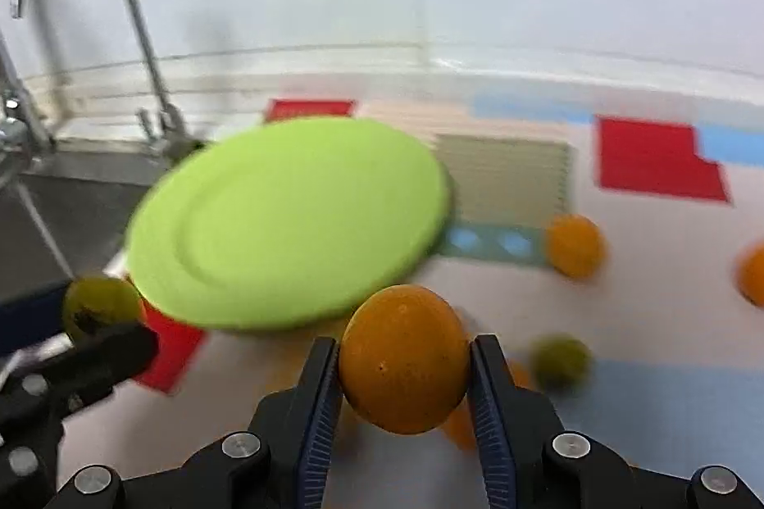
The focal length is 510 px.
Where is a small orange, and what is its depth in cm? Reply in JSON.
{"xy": [403, 354], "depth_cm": 10.1}
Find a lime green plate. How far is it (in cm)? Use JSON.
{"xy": [284, 221], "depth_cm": 33.7}
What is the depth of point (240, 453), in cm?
6.9
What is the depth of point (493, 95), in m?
0.414
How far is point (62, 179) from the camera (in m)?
0.482
